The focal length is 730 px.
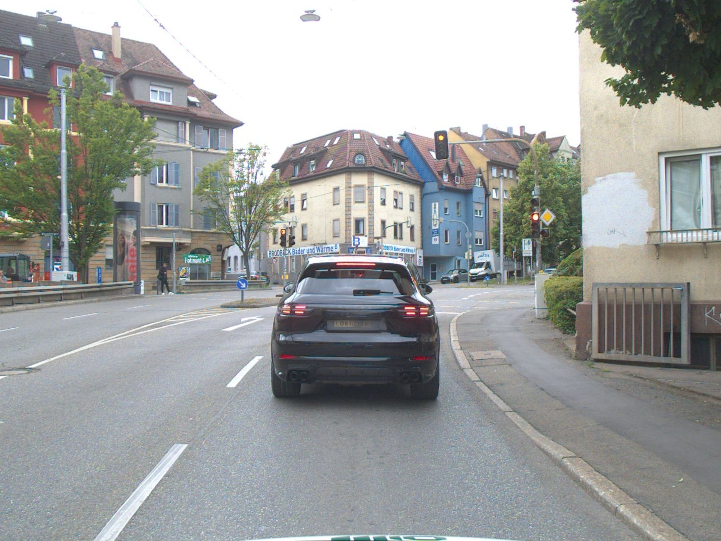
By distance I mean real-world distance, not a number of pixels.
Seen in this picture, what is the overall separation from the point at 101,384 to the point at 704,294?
8446 millimetres

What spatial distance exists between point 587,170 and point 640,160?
765mm

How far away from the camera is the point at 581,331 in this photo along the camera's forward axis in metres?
11.3

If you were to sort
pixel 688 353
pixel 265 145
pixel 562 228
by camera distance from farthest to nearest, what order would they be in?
pixel 562 228
pixel 265 145
pixel 688 353

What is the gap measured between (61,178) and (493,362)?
2858 centimetres

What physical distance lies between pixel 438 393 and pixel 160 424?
10.3ft

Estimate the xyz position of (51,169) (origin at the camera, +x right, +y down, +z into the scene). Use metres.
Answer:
(-14.72, -4.58, 34.42)

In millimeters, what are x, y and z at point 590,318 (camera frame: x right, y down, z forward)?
(3530, 705, 11226)

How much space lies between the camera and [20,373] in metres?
10.3

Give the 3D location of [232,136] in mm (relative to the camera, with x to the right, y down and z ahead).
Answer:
(-11229, -11124, 63391)

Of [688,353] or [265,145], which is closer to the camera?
[688,353]

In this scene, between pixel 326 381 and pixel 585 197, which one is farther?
pixel 585 197

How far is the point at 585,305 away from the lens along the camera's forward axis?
11.3 metres

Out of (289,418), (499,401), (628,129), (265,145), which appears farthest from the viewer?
(265,145)

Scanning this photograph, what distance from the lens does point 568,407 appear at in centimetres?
786

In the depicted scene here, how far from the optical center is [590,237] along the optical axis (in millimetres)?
11356

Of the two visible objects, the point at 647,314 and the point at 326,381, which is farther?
the point at 647,314

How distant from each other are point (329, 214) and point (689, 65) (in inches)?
2776

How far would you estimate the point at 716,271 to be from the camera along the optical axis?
34.1 ft

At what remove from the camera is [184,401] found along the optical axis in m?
8.26

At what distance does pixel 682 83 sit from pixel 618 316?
4.87 meters

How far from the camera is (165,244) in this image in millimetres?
59225

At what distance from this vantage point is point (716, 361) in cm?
1046
